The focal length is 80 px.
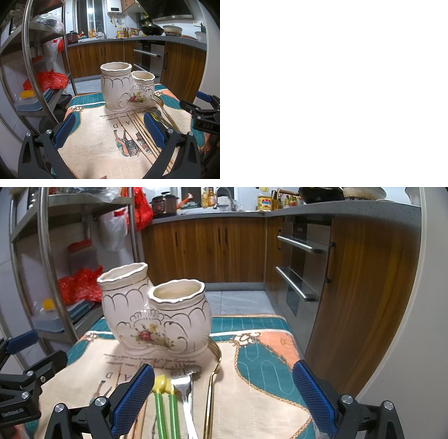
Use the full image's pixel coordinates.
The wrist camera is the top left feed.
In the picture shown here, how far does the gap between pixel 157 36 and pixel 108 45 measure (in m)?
1.05

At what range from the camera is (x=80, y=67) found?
1.54m

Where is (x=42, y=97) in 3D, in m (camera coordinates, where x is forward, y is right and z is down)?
(0.297, -0.305, 0.034)

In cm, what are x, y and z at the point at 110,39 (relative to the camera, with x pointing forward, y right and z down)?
(135.6, 2.6, -92.1)

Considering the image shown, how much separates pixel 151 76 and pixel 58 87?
0.51 m

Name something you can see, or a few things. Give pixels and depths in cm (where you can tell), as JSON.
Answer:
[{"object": "printed cloth", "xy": [93, 138], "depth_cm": 18.1}, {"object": "oven", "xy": [148, 60], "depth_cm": 82.6}, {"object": "steel shelf rack", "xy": [27, 57]}]

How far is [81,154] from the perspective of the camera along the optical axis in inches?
5.47

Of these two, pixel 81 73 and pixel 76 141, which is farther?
pixel 81 73

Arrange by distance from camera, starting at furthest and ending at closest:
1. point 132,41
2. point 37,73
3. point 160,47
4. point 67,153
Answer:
point 132,41
point 160,47
point 37,73
point 67,153

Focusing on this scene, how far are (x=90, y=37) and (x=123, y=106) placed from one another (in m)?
2.07

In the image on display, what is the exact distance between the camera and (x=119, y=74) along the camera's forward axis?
0.19 meters

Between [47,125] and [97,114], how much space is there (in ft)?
1.80

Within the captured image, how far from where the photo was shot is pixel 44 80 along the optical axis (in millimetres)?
413

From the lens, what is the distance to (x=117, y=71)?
185mm

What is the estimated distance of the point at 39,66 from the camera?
53.1cm

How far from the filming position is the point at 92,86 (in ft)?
4.94

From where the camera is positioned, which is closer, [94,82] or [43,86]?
[43,86]

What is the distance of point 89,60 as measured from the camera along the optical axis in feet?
4.95
